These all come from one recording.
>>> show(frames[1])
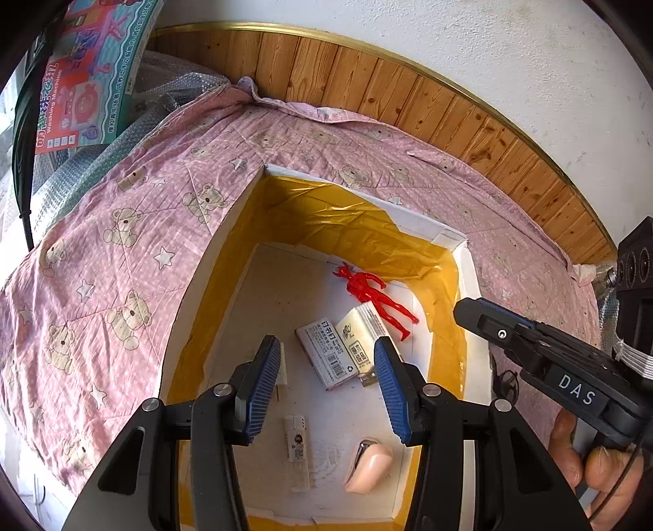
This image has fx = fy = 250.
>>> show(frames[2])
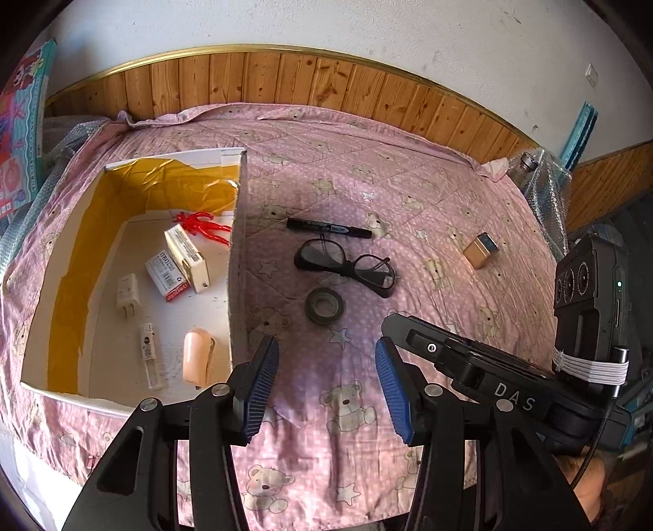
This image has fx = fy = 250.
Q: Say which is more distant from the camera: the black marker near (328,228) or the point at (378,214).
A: point at (378,214)
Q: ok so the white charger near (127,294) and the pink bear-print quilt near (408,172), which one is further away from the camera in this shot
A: pink bear-print quilt
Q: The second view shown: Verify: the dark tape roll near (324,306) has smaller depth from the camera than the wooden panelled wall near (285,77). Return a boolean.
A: True
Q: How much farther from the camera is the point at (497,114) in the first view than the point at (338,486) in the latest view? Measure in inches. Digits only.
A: 7.4
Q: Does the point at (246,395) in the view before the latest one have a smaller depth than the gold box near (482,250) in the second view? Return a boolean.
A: True
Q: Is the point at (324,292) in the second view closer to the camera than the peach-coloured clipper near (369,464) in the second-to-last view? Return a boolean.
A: False
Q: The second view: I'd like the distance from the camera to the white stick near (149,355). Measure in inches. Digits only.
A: 8.6
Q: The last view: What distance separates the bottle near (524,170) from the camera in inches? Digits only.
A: 23.5
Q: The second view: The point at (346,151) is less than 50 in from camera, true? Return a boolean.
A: True
